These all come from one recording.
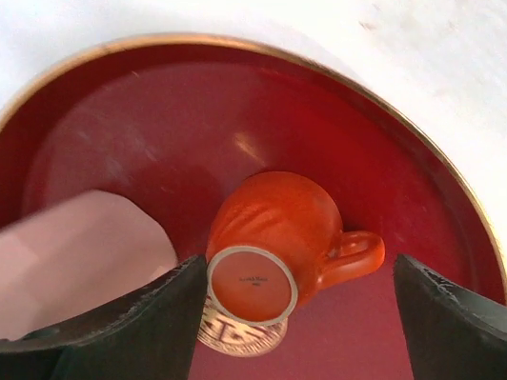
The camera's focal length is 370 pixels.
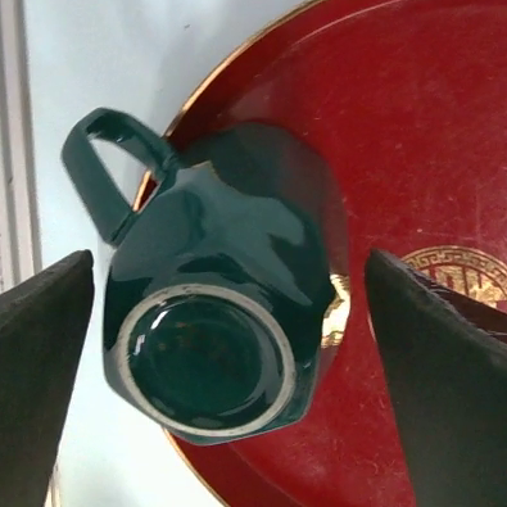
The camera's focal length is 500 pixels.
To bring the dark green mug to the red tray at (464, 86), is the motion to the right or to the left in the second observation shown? right
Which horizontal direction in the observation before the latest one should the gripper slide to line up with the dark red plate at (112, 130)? left
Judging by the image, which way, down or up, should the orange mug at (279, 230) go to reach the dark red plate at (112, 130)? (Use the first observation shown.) up
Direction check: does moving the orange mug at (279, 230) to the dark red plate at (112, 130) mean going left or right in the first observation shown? left
